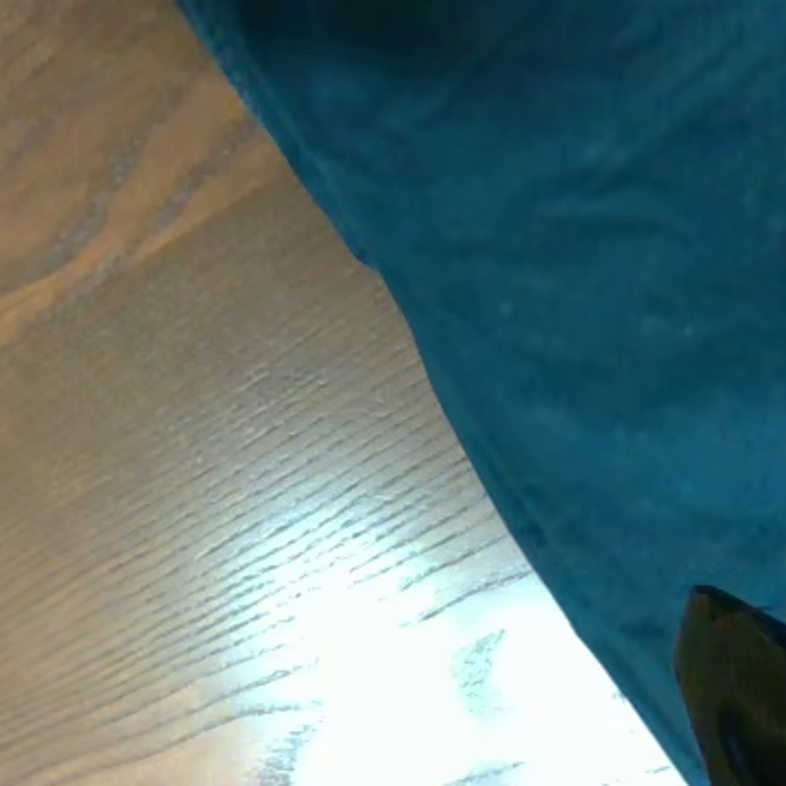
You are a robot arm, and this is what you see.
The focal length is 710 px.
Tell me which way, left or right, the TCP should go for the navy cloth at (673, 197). right
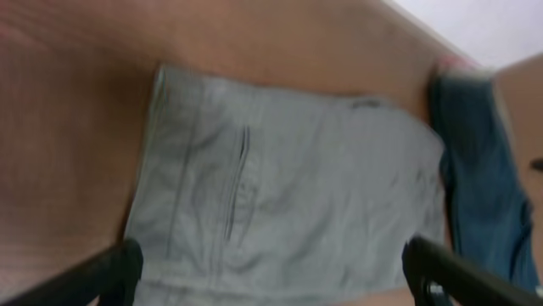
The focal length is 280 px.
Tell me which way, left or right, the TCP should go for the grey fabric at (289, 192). right
